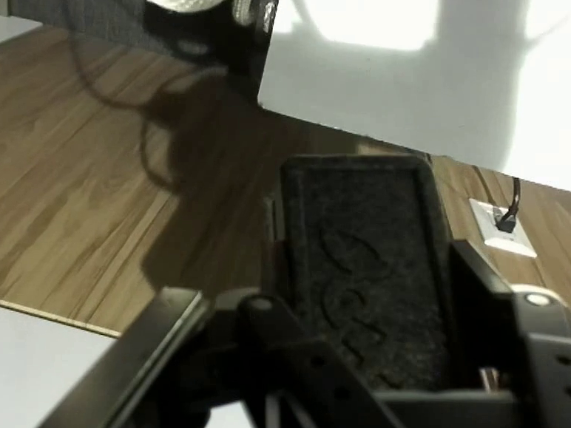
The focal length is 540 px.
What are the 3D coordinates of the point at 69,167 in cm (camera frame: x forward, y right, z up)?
(74.9, -30.1, 6.5)

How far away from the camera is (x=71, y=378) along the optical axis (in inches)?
18.46

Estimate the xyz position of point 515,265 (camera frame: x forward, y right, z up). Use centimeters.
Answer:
(82.6, 34.6, -7.8)

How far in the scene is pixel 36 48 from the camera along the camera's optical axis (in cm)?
108.8

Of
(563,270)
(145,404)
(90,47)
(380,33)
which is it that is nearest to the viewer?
(145,404)

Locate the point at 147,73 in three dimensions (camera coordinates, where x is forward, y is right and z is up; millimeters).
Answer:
(1122, -286, 292)

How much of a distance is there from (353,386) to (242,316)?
0.036m

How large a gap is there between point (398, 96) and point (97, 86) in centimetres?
76.8

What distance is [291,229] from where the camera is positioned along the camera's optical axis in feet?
0.517

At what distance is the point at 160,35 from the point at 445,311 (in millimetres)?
1203

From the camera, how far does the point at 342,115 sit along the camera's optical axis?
1.287ft

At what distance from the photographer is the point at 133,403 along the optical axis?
8.9 cm

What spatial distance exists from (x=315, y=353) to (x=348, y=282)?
0.181 feet

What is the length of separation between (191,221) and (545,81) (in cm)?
46.7

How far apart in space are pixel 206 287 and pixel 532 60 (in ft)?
1.307

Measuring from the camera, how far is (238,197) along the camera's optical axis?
79.3 centimetres

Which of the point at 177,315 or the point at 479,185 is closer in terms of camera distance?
the point at 177,315

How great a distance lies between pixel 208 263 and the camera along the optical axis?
2.120ft

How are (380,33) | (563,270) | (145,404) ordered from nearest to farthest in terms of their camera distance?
(145,404) → (380,33) → (563,270)

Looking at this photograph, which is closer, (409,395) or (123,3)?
(409,395)

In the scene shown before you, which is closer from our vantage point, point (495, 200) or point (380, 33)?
point (380, 33)

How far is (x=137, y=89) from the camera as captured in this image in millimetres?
1034

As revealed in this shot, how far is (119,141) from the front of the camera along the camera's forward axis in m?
0.846
